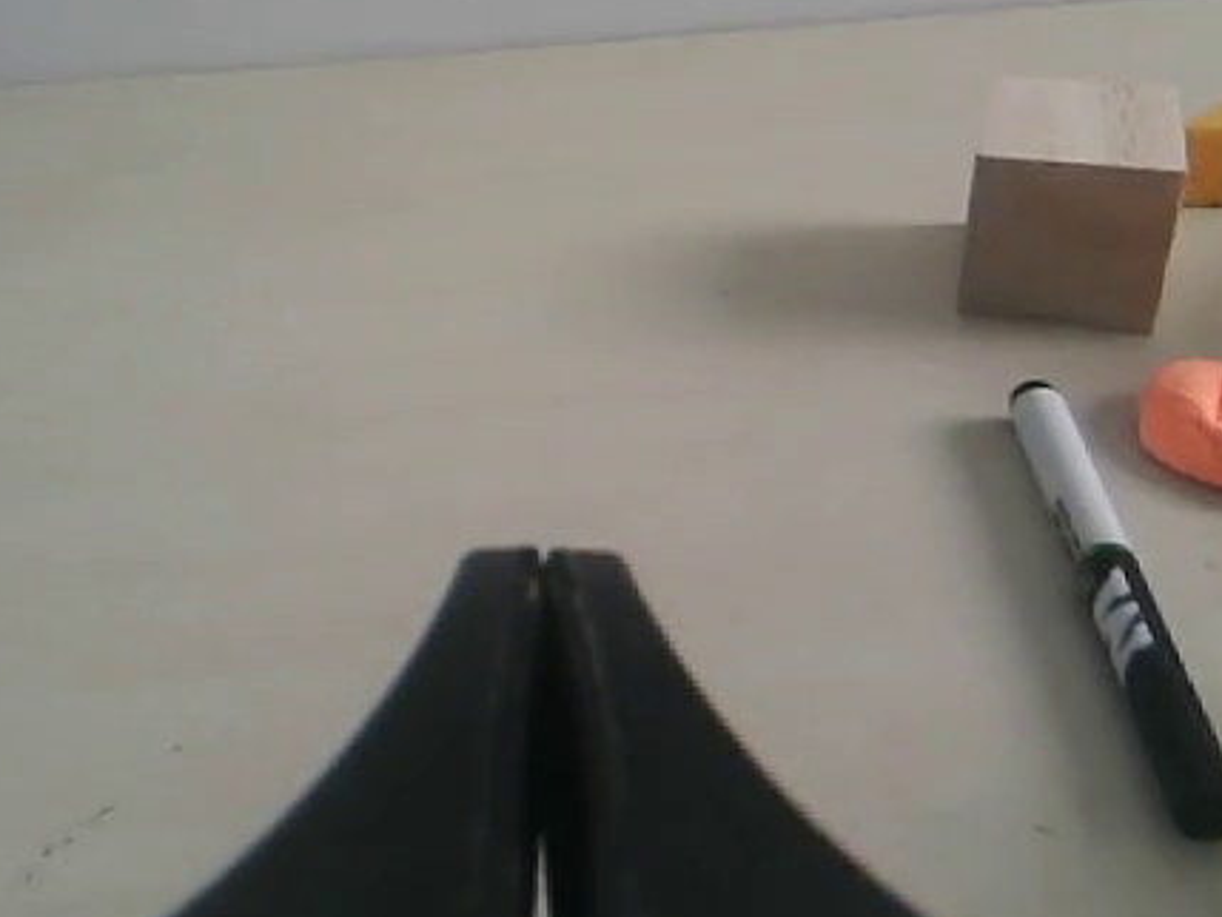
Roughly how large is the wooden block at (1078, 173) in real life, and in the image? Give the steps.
Real span ≈ 8.0 cm
Edge pixels: (1062, 321), (1088, 83)
Apparent span = √((1088 - 1062)² + (321 - 83)²) = 239 px
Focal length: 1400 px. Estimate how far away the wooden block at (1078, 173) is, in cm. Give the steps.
Depth = focal length · real span / apparent span = 1400 · 8.0 / 239 = 46.9 cm
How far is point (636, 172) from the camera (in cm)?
56.6
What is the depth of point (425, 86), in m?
0.649
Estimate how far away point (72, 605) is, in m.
0.382
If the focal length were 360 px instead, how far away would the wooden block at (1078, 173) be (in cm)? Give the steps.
Depth = focal length · real span / apparent span = 360 · 8.0 / 239 = 12.1 cm
